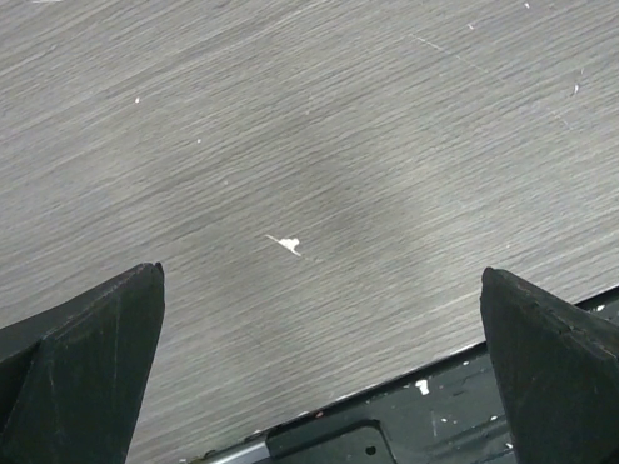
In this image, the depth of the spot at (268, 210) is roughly 32.7cm.
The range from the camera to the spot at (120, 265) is 33.9cm.
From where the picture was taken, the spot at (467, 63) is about 31.0cm away.
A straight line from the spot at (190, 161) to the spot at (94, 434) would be 23.8cm long.
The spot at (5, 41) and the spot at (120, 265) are 15.5cm apart.
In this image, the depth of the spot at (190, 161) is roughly 33.0cm.
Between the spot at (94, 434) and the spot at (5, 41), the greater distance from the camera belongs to the spot at (5, 41).
